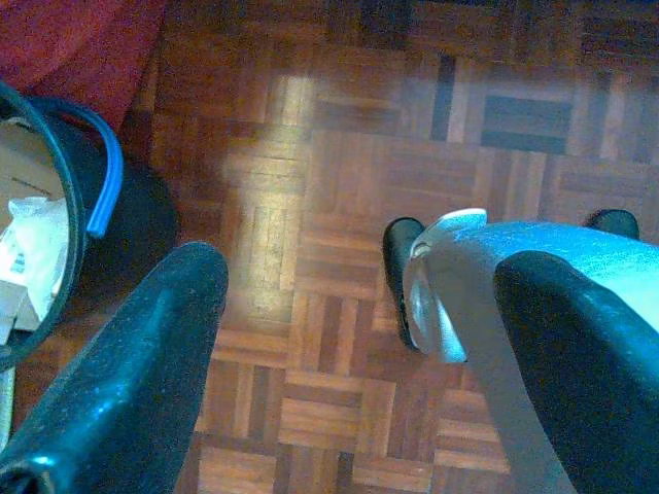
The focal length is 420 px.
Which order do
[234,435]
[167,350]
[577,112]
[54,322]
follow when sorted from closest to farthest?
[167,350]
[54,322]
[577,112]
[234,435]

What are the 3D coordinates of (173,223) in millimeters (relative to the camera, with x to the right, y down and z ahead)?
(-234, -35, 612)

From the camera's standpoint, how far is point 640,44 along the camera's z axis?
58.4 cm

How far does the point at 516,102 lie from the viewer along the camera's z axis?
0.61m

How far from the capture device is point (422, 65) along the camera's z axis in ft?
2.01

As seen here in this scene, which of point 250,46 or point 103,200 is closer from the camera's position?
point 103,200

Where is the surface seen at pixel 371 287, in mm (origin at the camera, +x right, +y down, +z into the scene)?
(60, 62, 640)

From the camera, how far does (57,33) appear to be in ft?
1.48

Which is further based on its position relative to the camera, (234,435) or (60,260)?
(234,435)

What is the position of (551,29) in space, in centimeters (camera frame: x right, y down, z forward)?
(31.9, -31.7, 59.6)

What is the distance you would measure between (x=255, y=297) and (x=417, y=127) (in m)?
0.36

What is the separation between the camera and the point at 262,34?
0.62 metres

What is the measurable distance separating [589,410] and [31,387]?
871 mm

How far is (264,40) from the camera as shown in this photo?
62.1 cm

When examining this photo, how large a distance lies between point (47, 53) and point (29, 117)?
138 millimetres

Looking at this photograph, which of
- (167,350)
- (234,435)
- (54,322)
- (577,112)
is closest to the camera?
(167,350)

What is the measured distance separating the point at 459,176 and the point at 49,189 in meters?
0.53

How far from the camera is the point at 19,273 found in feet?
1.46

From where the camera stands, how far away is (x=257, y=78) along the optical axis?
2.055 ft

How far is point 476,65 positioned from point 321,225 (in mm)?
331

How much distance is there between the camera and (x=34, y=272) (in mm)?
445

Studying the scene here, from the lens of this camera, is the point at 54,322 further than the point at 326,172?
No

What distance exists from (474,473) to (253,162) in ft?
1.97
